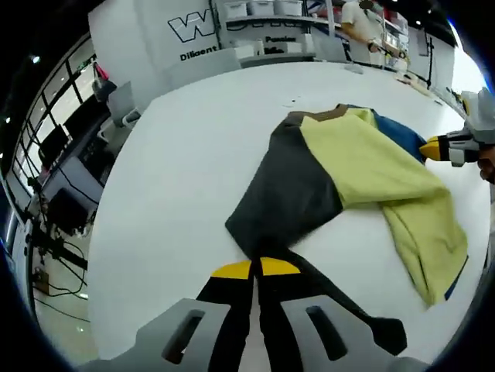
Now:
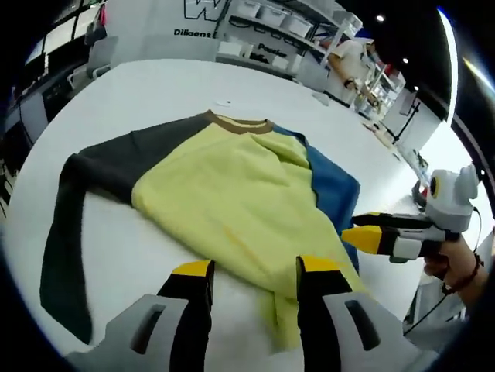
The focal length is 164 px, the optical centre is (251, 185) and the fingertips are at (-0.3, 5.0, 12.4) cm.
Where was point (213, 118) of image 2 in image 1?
[303, 114]
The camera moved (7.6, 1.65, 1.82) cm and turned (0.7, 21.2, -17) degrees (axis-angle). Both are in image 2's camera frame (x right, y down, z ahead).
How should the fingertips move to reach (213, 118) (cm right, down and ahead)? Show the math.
Same point in image 1: (303, 114)
Lens distortion: too large to triangulate
Depth ≈ 25.9 cm
Right of the camera ≈ -6.5 cm
Down from the camera ≈ -11.4 cm
From the fingertips = (right, down, depth) - fingertips = (-6.5, -11.4, 25.9) - (-0.3, 5.0, 12.4) = (-6.2, -16.4, 13.5) cm
Between the fingers? no
